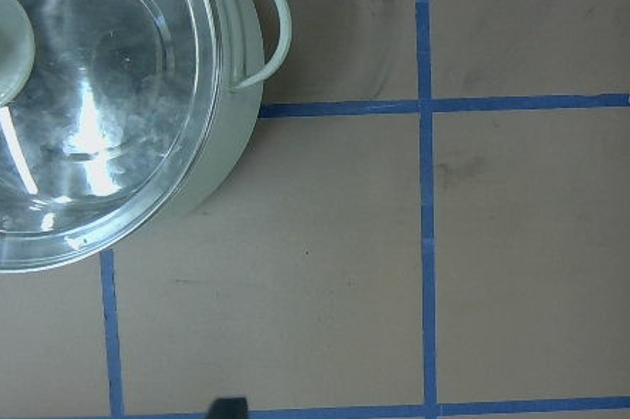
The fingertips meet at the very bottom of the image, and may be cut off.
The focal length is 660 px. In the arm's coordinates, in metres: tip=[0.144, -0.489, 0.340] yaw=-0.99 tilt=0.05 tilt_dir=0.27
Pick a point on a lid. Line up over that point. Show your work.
Lid: pixel (77, 57)
Spot straight below the gripper: (407, 219)
Offset right in the image ≈ -0.180 m
Offset up in the image ≈ 0.110 m
Image right, in the arm's axes = (cos(yaw), sin(yaw)) = (cos(-0.99), sin(-0.99)) = (0.549, -0.836)
Image up, in the arm's axes = (-sin(yaw), cos(yaw)) = (0.836, 0.549)
Move = offset right × image right + offset up × image up = -0.180 × (0.549, -0.836) + 0.110 × (0.836, 0.549) = (-0.007, 0.211) m
New position = tip + move = (0.144, -0.489) + (-0.007, 0.211) = (0.137, -0.278) m
Length of the move = √((-0.007)² + 0.211²) = 0.211 m
Lined up already (within 0.02 m)? 0.211 ≥ 0.02, so no
